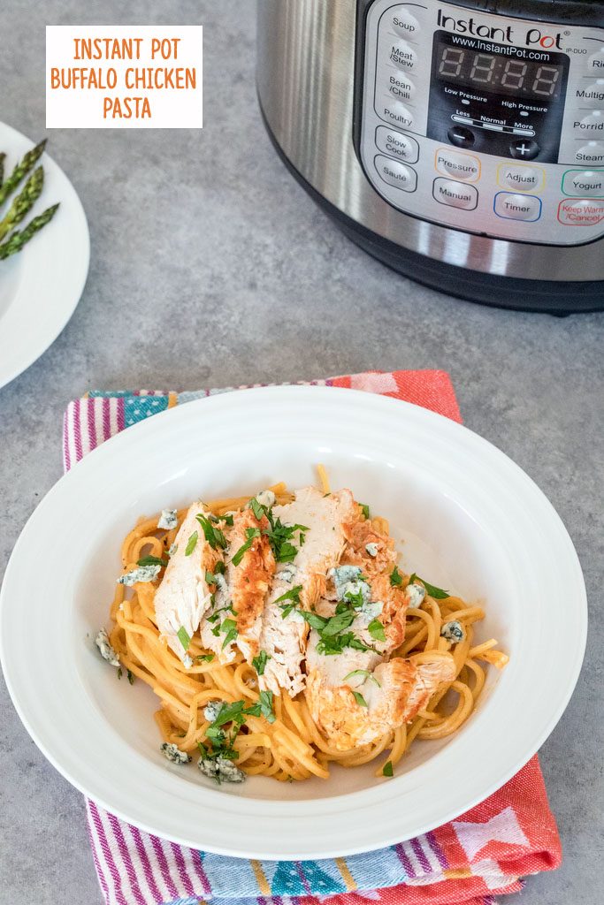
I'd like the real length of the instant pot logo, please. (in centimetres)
About 6.1 centimetres
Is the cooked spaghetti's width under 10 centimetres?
No
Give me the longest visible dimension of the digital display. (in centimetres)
About 6.4 centimetres
